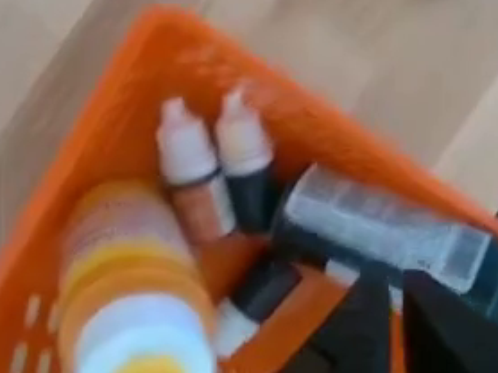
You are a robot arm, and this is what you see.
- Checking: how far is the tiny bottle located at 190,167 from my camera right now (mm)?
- Estimated at 168 millimeters.
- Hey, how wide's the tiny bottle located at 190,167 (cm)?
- Probably around 1.6 centimeters.
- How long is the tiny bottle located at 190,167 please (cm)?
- It measures roughly 4.4 centimeters.
